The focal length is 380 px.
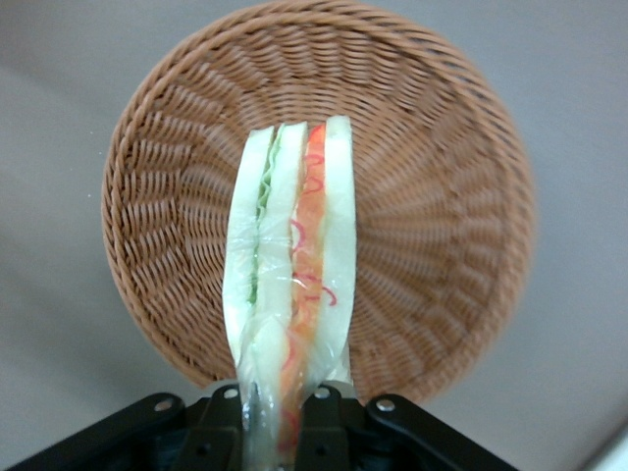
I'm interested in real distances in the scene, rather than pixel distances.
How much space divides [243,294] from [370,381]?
18.9 cm

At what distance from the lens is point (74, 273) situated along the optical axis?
345 millimetres

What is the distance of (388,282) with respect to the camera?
301mm

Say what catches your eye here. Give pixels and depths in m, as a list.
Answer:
- sandwich [290,266]: 0.144 m
- basket [432,227]: 0.286 m

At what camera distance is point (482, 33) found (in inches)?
10.51

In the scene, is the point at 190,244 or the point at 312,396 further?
the point at 190,244

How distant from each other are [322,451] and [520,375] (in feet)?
0.989

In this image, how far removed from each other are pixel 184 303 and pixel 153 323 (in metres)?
0.029

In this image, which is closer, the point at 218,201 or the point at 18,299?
the point at 218,201

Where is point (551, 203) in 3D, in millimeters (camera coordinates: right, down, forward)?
(179, -28, 288)

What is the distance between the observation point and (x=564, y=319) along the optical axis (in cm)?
30.7

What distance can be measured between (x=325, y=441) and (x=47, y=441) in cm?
44.5

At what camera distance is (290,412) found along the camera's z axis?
12.1 centimetres

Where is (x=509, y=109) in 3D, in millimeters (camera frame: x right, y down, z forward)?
(141, -96, 276)

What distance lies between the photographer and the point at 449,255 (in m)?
0.289

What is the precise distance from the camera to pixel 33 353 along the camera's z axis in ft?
1.214

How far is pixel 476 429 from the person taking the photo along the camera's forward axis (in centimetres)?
33.9

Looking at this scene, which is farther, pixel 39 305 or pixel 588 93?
pixel 39 305
